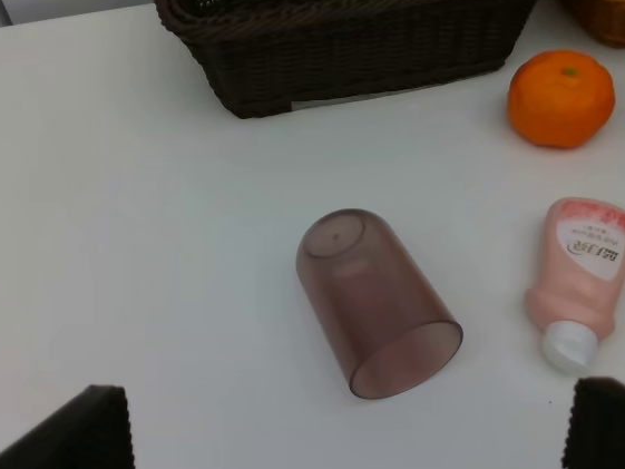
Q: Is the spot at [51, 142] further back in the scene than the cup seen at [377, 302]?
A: Yes
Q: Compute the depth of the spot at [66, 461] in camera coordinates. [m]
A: 0.095m
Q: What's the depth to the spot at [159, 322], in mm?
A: 394mm
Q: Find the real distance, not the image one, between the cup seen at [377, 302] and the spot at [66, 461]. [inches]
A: 9.6in
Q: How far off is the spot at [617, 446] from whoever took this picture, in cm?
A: 10.4cm
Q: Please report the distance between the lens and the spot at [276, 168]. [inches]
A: 18.5in
